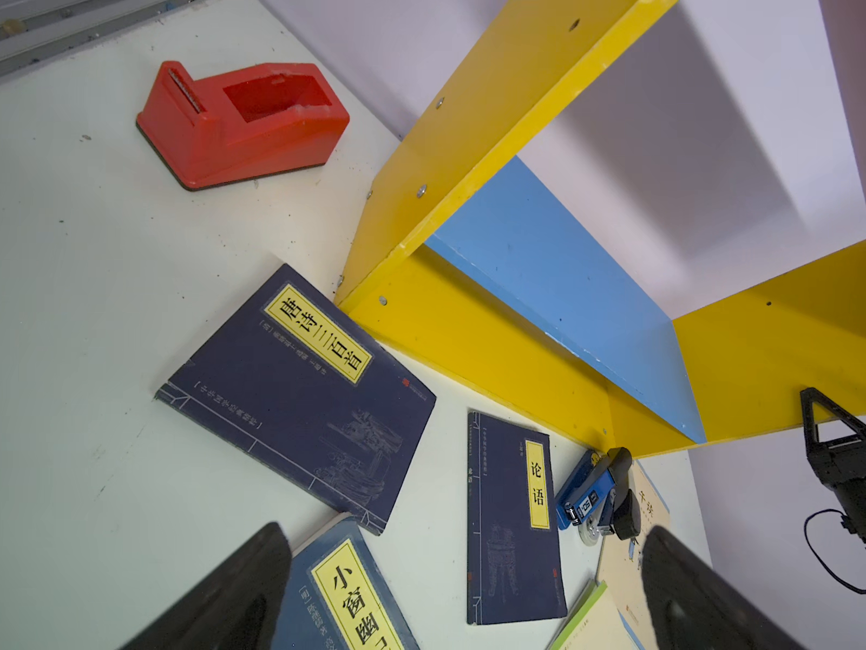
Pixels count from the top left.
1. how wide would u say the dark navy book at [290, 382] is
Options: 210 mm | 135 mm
135 mm
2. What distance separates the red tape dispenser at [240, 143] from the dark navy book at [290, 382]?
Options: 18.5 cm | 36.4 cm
18.5 cm
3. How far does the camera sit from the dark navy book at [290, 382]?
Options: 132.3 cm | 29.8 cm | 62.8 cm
29.8 cm
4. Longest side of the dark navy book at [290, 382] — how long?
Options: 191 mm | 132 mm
191 mm
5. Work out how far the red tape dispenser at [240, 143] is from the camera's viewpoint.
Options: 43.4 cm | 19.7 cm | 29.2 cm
29.2 cm
